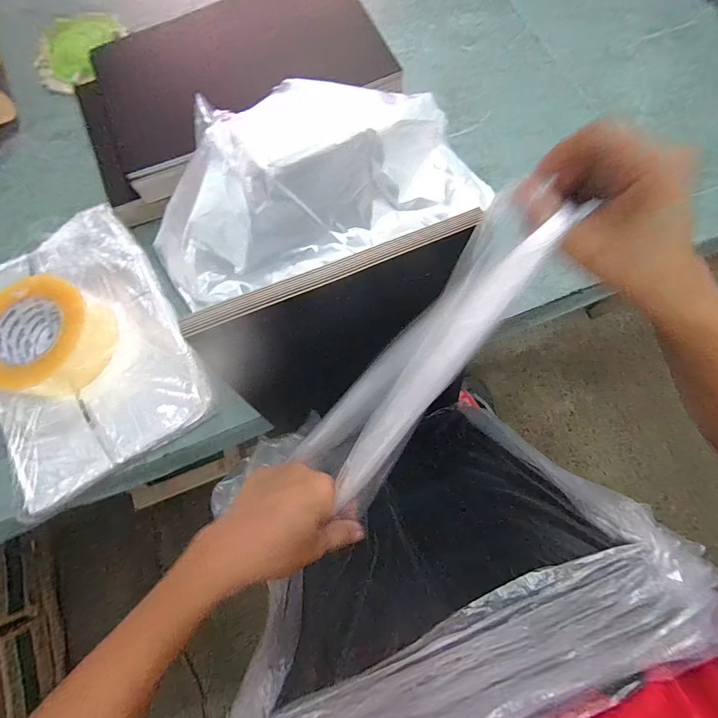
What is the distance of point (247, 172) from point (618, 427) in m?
0.50

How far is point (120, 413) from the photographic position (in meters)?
0.42

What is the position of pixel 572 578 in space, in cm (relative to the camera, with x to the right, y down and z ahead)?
(13.2, 13.5, 22.1)

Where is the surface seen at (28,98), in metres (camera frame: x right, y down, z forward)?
(-0.520, -0.412, 0.567)

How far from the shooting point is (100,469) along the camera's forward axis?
0.41 m

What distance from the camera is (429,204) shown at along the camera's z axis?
0.47 meters

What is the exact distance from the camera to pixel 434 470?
0.41 metres

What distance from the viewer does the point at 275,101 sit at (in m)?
0.40

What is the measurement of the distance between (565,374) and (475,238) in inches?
12.11

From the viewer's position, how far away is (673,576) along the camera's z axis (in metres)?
0.21

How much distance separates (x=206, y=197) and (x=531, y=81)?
1.706ft

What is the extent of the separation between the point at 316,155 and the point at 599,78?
0.48 meters

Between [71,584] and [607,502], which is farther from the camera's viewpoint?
[71,584]

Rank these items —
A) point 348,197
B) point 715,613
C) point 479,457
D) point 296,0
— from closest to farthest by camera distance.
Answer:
point 715,613, point 479,457, point 348,197, point 296,0

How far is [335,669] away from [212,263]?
0.42 meters

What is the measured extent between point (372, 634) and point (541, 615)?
0.11 m

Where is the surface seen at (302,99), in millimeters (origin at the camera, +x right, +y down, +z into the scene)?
(-63, -291, 395)

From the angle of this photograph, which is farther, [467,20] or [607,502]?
[467,20]

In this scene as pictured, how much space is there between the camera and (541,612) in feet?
0.71

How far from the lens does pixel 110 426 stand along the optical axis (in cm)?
41.8

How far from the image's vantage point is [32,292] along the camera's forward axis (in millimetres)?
413

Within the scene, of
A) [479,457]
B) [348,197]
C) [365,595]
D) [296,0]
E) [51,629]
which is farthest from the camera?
[51,629]

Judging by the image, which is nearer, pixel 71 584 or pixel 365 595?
pixel 365 595
